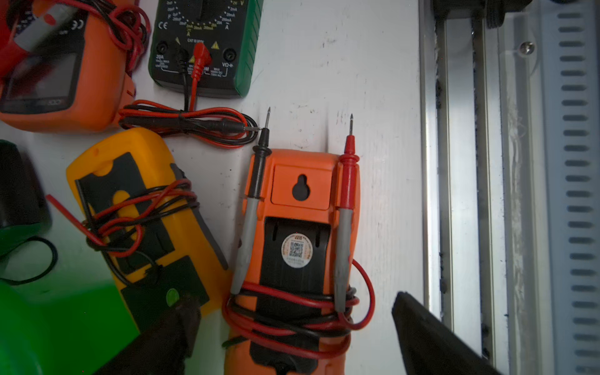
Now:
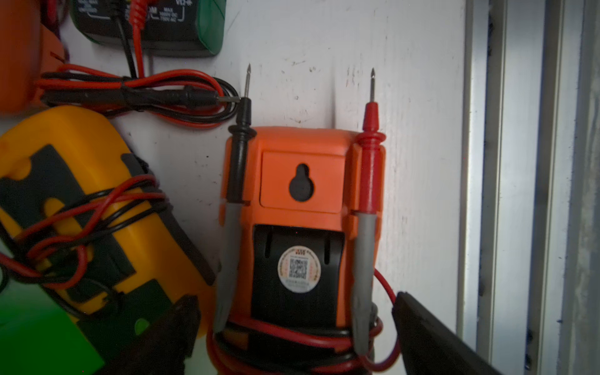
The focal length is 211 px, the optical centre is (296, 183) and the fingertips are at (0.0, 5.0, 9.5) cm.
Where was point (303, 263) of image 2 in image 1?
[300, 245]
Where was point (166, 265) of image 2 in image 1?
[196, 246]
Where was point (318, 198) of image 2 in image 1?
[312, 199]
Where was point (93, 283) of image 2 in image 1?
[142, 256]
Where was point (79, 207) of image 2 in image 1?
[141, 197]
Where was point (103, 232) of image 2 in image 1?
[156, 216]
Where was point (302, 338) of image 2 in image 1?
[297, 299]
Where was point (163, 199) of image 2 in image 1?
[195, 199]
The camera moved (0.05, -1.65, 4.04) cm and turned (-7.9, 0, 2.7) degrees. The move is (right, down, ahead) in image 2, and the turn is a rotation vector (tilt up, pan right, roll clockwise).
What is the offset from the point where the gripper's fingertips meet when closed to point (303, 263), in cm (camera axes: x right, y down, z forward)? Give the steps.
Match in image 1: (300, 245)
Lens distortion: small
Without the rotation = (300, 245) rotated by (7.9, 0, -2.7) degrees = (302, 214)
Shift in y = 214 − 263 = -49 px
Pixels from centre = 214 − 183 = 31 px
Depth = (focal length × move down − pixels from centre × move ahead) / shift = (211 × (-1.65) − 31 × 4.04) / (-49) = (-348.15 − 125.24) / (-49) = -473.39 / (-49) = 9.7 cm
Right of the camera ≈ 0.3 cm
Down from the camera ≈ 3.4 cm
Offset = (right, down, depth) − fingertips = (0.3, 3.4, 9.7) − (0.0, 5.0, 9.5) = (0.3, -1.6, 0.2) cm
Between the fingers? maybe
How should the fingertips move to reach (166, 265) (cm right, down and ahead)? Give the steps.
Match in image 1: (196, 246)
Lens distortion: small
Without the rotation = (196, 246) rotated by (7.9, 0, -2.7) degrees = (202, 220)
Shift in y = 220 − 265 = -45 px
Pixels from centre = 220 − 183 = 37 px
Depth = (focal length × move down − pixels from centre × move ahead) / shift = (211 × (-1.65) − 37 × 4.04) / (-45) = (-348.15 − 149.48) / (-45) = -497.63 / (-45) = 11.1 cm
Right of the camera ≈ -6.9 cm
Down from the camera ≈ 4.0 cm
Offset = (right, down, depth) − fingertips = (-6.9, 4.0, 11.1) − (0.0, 5.0, 9.5) = (-6.9, -1.0, 1.6) cm
Between the fingers? no
